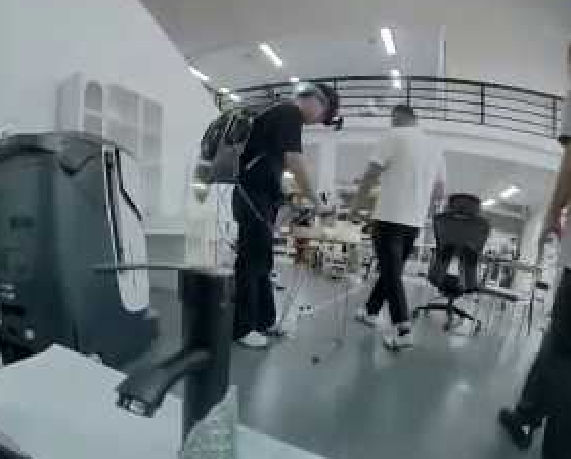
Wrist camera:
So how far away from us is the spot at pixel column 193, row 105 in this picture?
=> 132.8 in.
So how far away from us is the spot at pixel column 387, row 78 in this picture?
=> 217.5 in.
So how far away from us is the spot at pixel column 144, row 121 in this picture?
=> 102.3 in.
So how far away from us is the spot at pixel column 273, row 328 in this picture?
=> 73.6 in.
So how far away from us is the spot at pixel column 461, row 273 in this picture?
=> 100.9 in.
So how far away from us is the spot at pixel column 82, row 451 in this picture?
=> 7.7 in.
